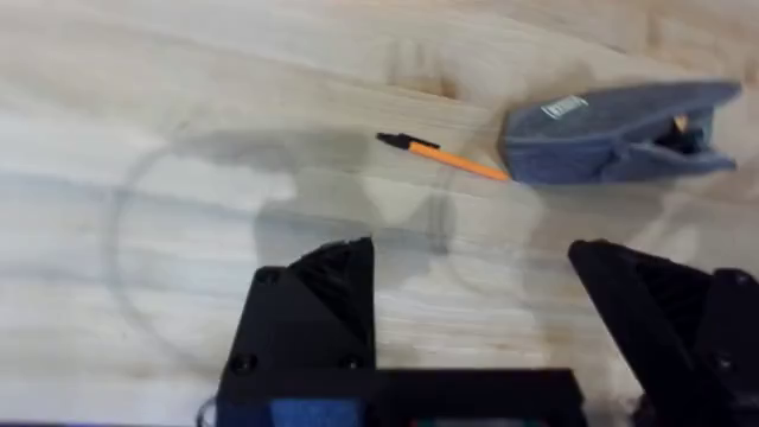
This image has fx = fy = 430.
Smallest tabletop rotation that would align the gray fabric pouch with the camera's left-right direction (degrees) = 4
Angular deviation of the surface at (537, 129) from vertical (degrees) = 24
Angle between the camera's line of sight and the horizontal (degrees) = 75
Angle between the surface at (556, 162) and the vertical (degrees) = 24
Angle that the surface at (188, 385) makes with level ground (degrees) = 0
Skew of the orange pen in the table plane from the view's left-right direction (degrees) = 17
